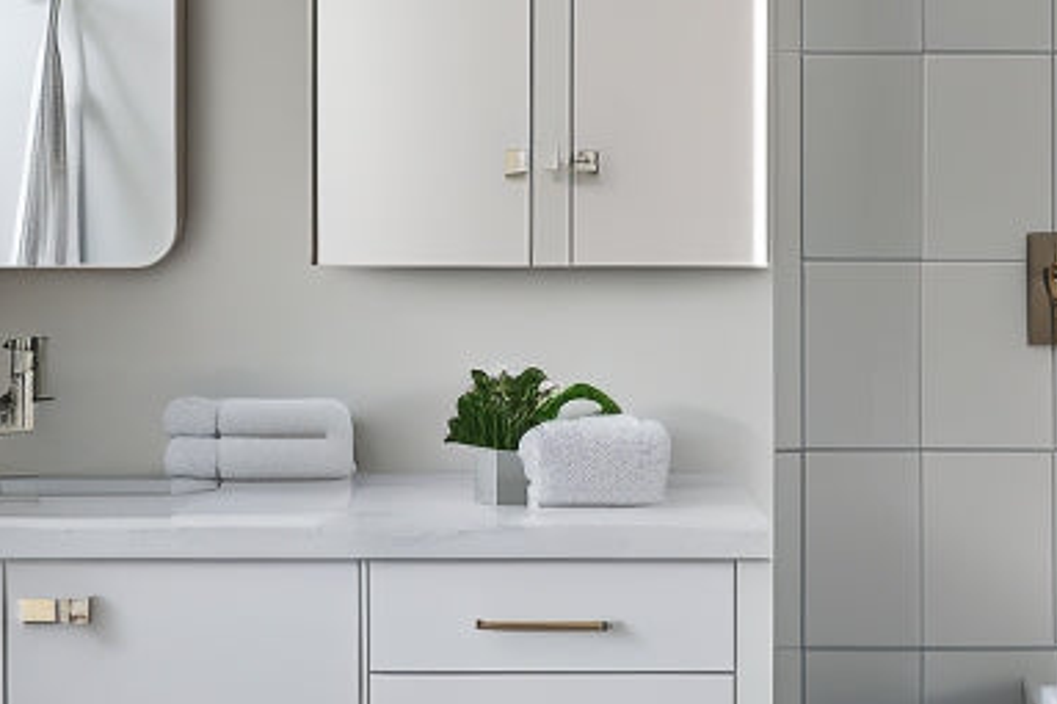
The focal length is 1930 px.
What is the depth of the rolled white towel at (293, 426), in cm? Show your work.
Edge pixels: (216, 414), (354, 424)
True size ~ 16.5 cm
Size in pixels = sqrt((354 - 216)**2 + (424 - 414)**2) = 138 px
Distance from the camera = focal length * true size / size in pixels = 1930 * 16.5 / 138 = 230.8 cm
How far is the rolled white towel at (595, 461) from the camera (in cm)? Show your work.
Edge pixels: (519, 459), (671, 459)
True size ~ 16.9 cm
Size in pixels = 671 - 519 = 152 px
Distance from the camera = focal length * true size / size in pixels = 1930 * 16.9 / 152 = 214.6 cm
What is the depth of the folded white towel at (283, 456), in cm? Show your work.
Edge pixels: (216, 459), (355, 459)
True size ~ 16.5 cm
Size in pixels = 355 - 216 = 139 px
Distance from the camera = focal length * true size / size in pixels = 1930 * 16.5 / 139 = 229.1 cm
